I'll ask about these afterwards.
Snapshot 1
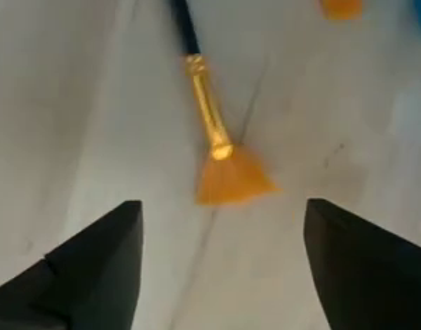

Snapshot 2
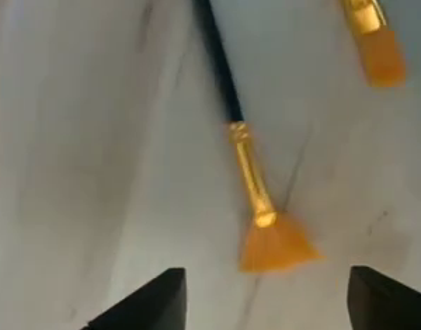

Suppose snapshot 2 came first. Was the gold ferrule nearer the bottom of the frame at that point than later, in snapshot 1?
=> yes
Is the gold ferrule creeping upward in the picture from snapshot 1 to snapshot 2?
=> no
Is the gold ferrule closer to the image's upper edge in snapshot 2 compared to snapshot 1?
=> no
